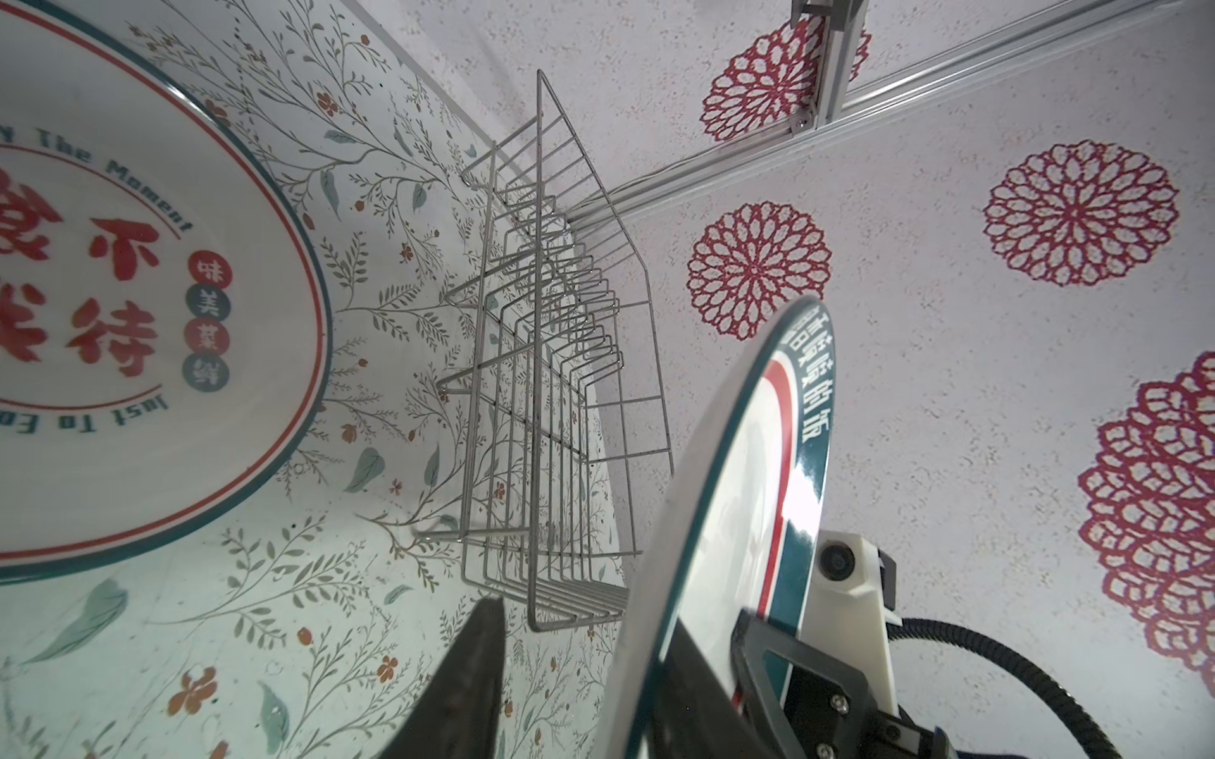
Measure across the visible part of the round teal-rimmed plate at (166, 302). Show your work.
True size ~ 19.7 cm
Opposite edges: (165, 77), (165, 543)
Size in pixels = 543 - 77 = 466 px
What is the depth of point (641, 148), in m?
0.66
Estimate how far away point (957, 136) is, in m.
0.58
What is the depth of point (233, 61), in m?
0.25
